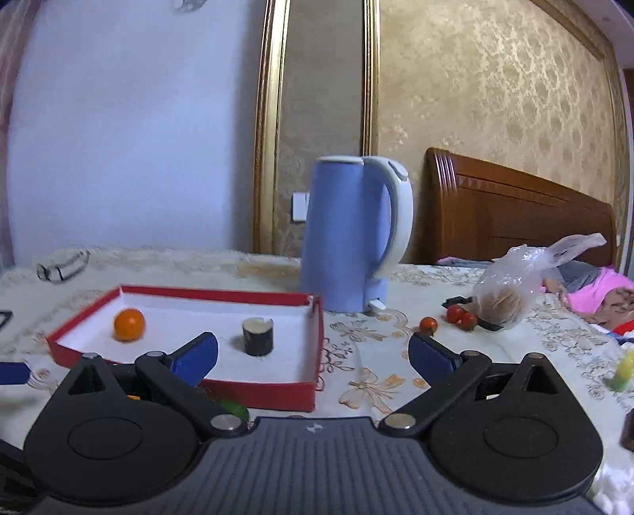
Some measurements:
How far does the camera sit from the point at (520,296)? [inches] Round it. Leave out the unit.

14

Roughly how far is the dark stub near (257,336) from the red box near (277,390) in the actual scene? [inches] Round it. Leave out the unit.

3

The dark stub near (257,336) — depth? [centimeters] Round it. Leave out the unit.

30

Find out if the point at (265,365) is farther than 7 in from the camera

yep

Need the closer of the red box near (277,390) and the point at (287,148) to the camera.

red box near (277,390)

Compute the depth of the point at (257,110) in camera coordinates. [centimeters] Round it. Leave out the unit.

85

